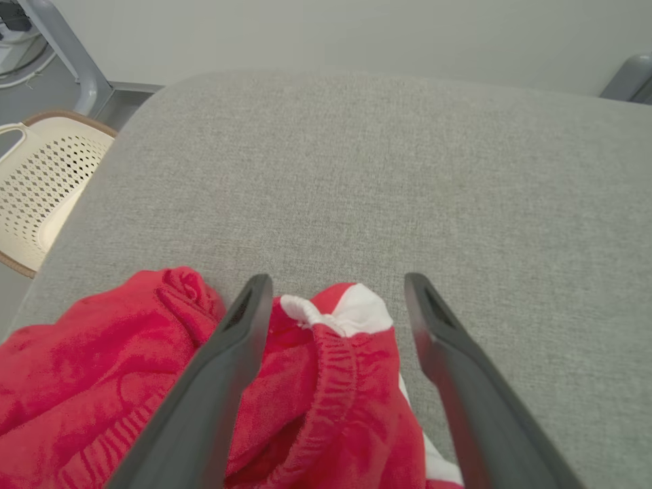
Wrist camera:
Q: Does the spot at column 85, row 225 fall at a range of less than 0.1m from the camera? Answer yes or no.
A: no
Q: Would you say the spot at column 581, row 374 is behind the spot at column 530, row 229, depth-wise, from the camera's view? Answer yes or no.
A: no
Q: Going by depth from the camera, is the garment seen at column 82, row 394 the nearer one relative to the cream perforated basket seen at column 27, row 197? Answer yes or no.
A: yes
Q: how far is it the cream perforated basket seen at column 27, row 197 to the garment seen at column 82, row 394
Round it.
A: 0.68m
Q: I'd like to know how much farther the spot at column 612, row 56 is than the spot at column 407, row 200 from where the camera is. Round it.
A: 0.26m
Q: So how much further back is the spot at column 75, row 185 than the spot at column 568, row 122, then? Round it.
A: 0.45m
